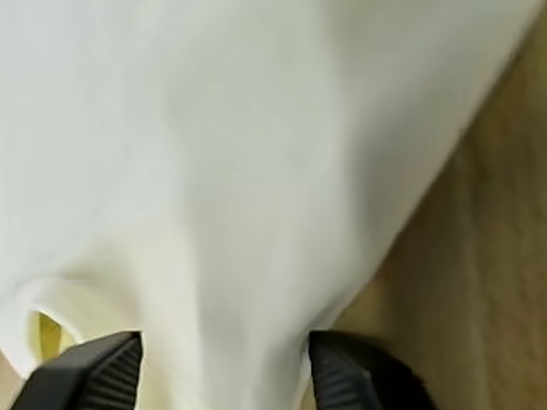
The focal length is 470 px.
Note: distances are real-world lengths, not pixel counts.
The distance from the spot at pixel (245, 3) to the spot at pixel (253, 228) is 5cm.
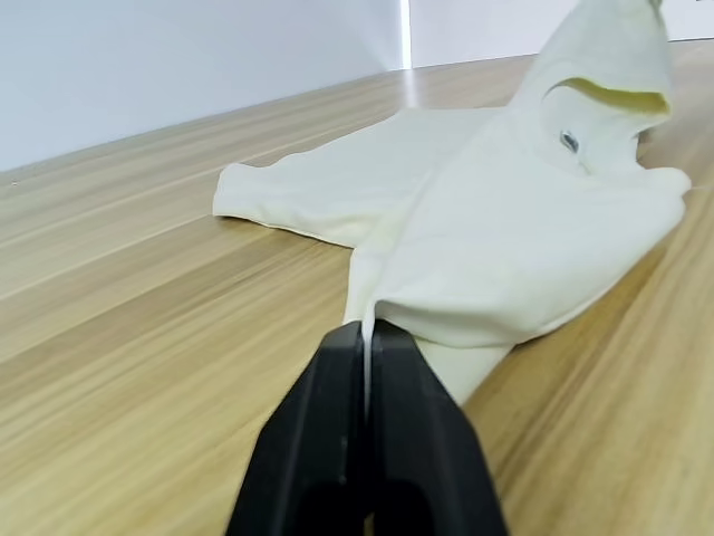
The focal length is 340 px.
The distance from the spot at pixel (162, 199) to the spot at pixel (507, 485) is 34cm.
